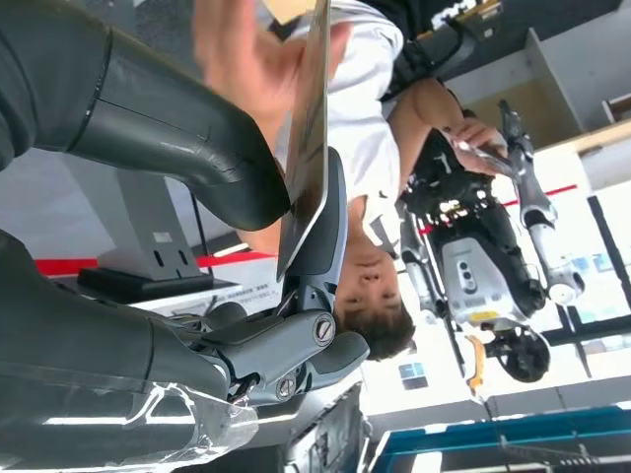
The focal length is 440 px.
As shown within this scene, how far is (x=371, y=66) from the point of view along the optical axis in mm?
825

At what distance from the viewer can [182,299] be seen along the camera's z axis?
1.019m

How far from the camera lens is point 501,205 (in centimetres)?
172.2

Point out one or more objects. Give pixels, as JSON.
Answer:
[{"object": "thin card", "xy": [307, 138]}]

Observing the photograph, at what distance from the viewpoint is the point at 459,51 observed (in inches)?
40.37

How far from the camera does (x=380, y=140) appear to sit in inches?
37.28

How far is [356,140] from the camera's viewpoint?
898 millimetres

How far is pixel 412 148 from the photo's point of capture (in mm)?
1073

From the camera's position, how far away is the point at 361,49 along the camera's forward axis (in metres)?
0.795
